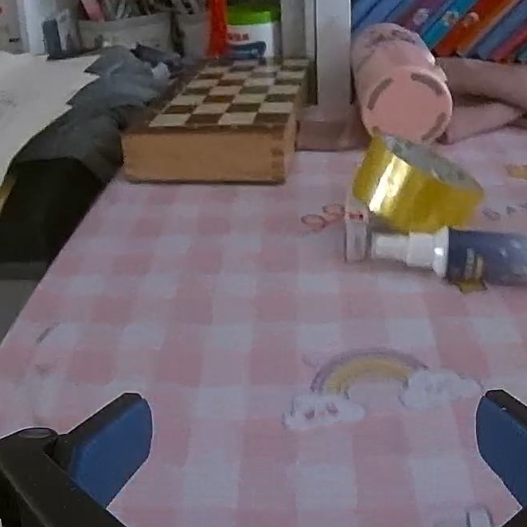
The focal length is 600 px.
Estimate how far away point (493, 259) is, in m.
0.37
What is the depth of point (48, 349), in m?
0.33
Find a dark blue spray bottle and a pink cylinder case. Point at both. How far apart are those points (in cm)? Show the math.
Dark blue spray bottle: at (462, 256), depth ≈ 37.4 cm
Pink cylinder case: at (398, 95), depth ≈ 53.7 cm
Offset in the image plane ≈ 15.1 cm
Depth offset = 53.7 - 37.4 = 16.3 cm
Straight-line distance = √(offset in the image plane² + depth offset²) = √(15.1² + 16.3²) = 22.2 cm
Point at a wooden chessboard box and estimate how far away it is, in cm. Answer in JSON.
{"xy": [219, 130], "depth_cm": 49.5}
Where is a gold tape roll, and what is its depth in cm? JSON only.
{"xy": [414, 185], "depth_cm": 39.3}
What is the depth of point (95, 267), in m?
0.41
